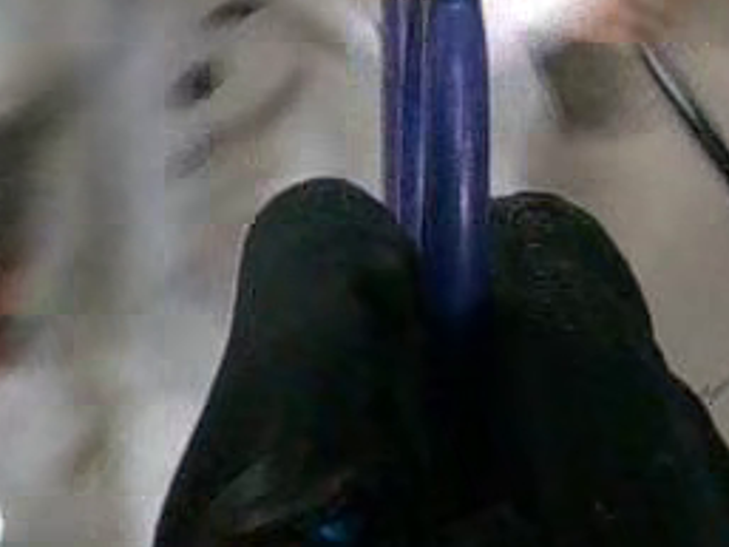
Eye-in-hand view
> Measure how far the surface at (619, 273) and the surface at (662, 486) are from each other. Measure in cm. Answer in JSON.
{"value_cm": 2.3}
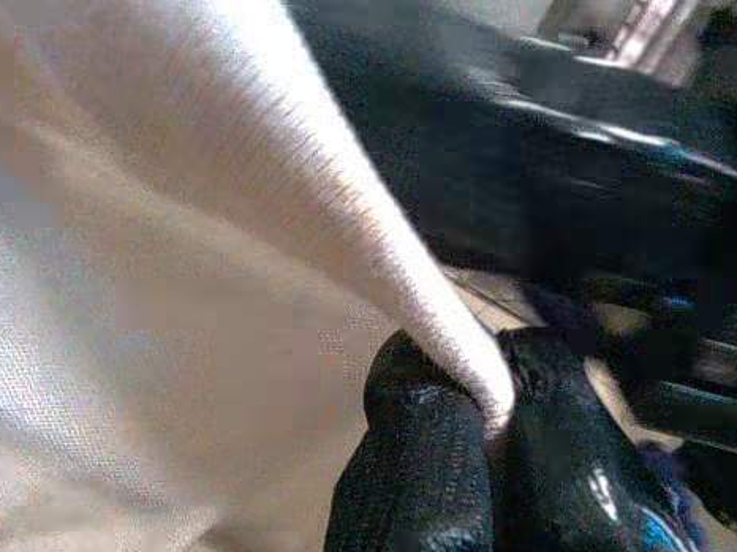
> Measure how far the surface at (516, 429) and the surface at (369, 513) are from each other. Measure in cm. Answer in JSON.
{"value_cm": 1.9}
